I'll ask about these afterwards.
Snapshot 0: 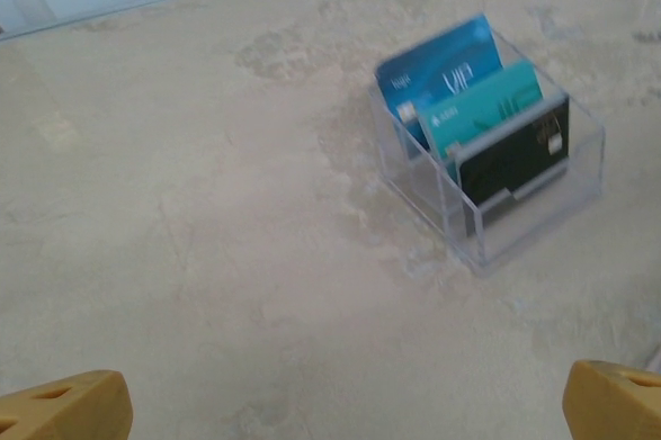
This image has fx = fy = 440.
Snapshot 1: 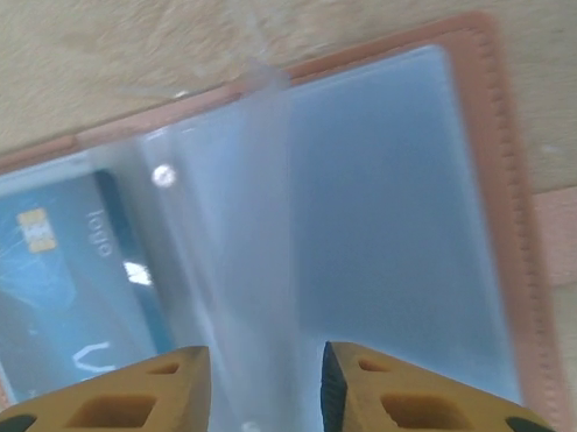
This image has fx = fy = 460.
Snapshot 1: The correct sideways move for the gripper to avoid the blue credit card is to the right.
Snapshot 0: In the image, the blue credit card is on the right.
